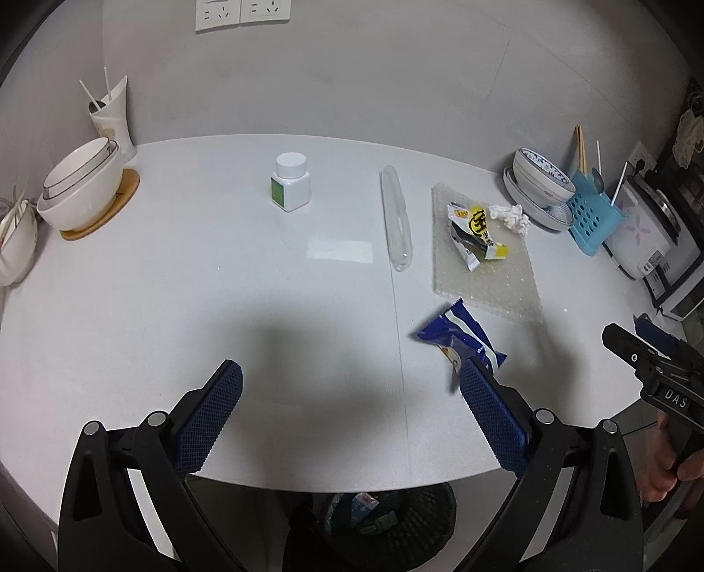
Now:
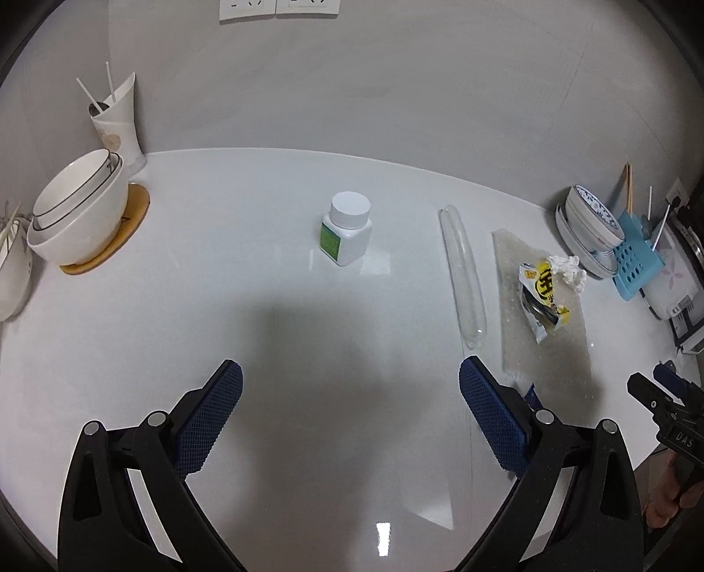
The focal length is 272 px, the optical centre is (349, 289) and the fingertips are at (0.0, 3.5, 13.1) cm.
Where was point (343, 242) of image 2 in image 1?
[286, 189]
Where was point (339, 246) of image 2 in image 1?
[283, 193]
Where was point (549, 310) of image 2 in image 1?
[479, 241]
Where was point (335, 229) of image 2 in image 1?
[279, 180]
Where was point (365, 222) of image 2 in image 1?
[304, 173]
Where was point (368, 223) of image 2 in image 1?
[307, 174]
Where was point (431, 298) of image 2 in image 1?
[365, 233]
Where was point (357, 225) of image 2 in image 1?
[297, 175]
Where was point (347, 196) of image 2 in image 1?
[289, 155]
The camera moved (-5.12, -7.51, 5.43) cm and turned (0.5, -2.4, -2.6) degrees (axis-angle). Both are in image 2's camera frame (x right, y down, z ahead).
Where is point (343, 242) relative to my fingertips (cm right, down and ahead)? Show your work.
Same point in image 1: (286, 189)
Lens distortion: too large to triangulate
Estimated depth ≈ 25.3 cm
Right of the camera = (x − centre x) × depth ÷ focal length = (343 − 349) × 25.3 ÷ 272 = -0.6 cm
Down from the camera = (y − centre y) × depth ÷ focal length = (242 − 289) × 25.3 ÷ 272 = -4.4 cm
Offset = (right, down, depth) − fingertips = (-0.6, -4.4, 25.3) − (0.0, 3.5, 13.1) = (-0.6, -7.9, 12.2) cm
Would closing now pinch that exact spot? no
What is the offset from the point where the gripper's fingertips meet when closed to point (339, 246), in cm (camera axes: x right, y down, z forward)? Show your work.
Same point in image 1: (283, 193)
Lens distortion: too large to triangulate
Estimated depth ≈ 26.0 cm
Right of the camera ≈ -1.1 cm
Down from the camera ≈ -4.2 cm
Offset = (right, down, depth) − fingertips = (-1.1, -4.2, 26.0) − (0.0, 3.5, 13.1) = (-1.1, -7.7, 12.9) cm
Would closing now pinch that exact spot? no
